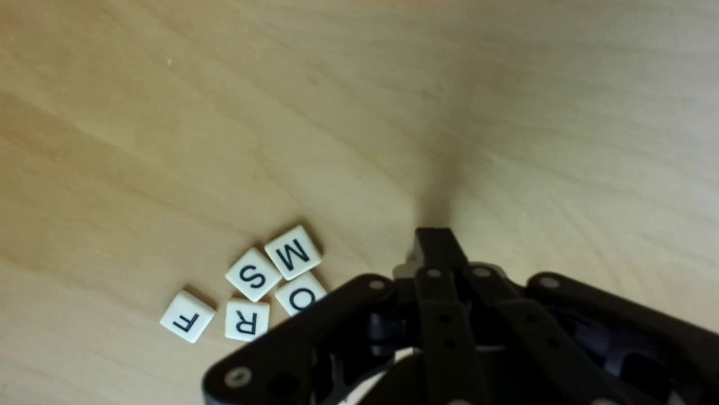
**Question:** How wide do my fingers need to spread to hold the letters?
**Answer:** 1.9 cm

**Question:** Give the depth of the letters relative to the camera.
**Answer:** 17.5 cm

